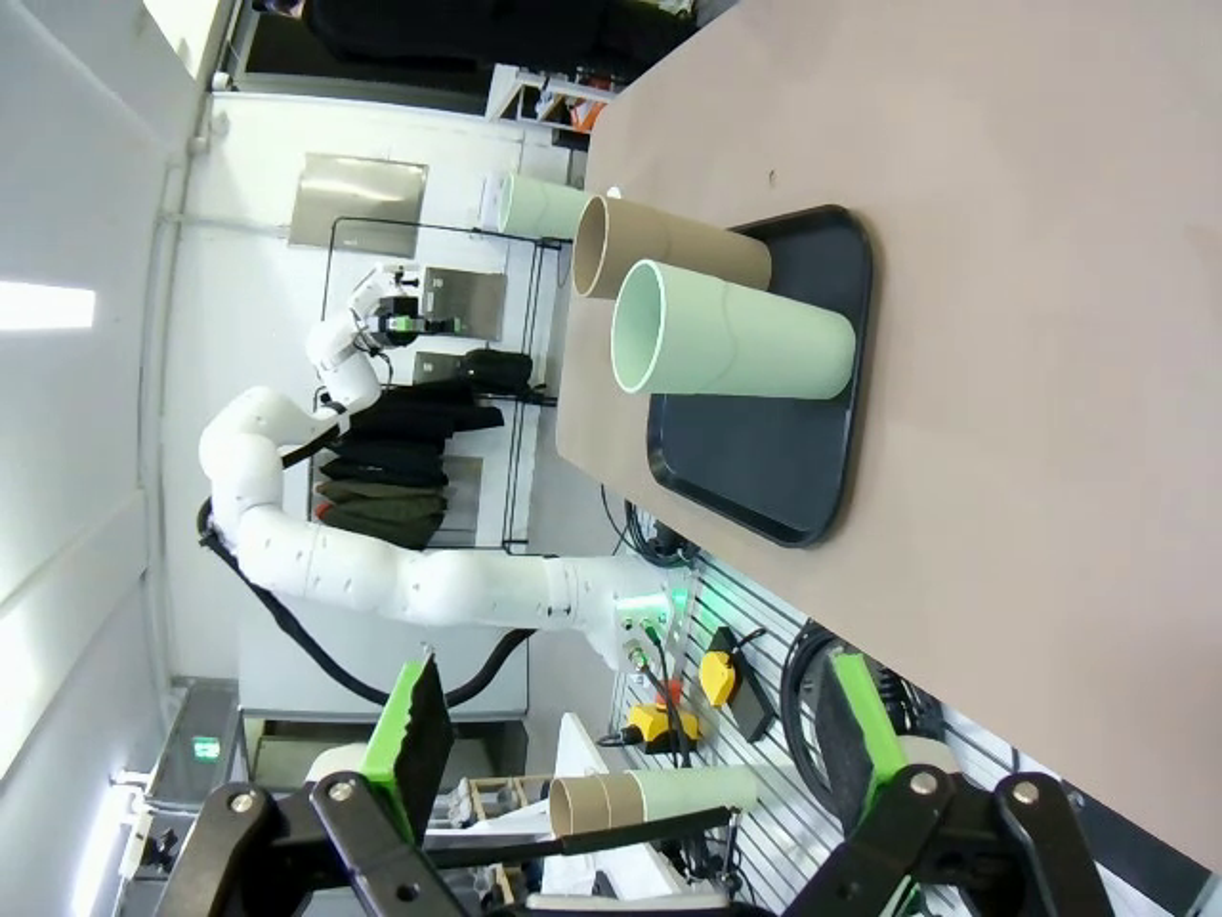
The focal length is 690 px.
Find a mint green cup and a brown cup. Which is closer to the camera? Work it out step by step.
Mint green cup: at (694, 333), depth ~ 41.0 cm
Brown cup: at (621, 234), depth ~ 50.9 cm
Comparison: 41.0 < 50.9
Closer to the camera: mint green cup
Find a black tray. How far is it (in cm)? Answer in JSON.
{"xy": [757, 459], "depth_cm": 59.3}
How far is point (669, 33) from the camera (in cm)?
215.8
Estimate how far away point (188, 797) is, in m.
3.000
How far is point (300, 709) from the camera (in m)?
3.942
